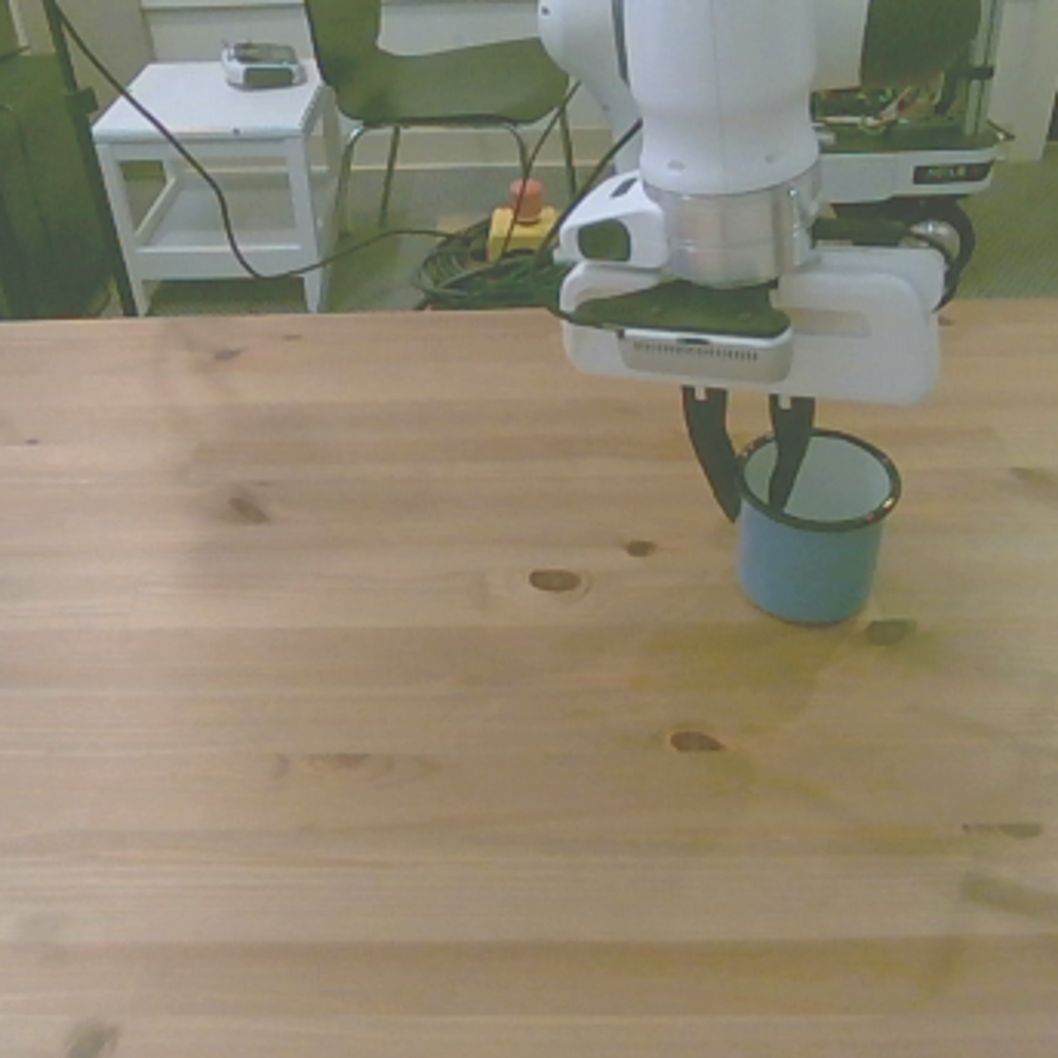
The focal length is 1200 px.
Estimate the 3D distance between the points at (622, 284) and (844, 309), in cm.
11.3
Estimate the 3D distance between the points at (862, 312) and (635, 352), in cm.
12.6
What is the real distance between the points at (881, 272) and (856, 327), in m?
0.03
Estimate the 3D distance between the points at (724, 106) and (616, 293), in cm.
13.9
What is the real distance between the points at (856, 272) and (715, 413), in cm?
12.4
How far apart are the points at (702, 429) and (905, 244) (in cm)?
15.8
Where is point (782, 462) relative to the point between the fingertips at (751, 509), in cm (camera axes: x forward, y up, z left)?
-4.1, 2.9, -0.8
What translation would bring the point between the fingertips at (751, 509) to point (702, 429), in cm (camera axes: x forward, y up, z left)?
-2.9, 4.8, 3.4
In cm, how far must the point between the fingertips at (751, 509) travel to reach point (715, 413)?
7.4
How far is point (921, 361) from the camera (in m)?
0.59
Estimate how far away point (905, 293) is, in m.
0.57
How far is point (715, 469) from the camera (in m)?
0.69
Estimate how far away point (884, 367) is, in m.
0.60
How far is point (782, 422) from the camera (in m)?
0.65
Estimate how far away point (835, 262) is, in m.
0.59
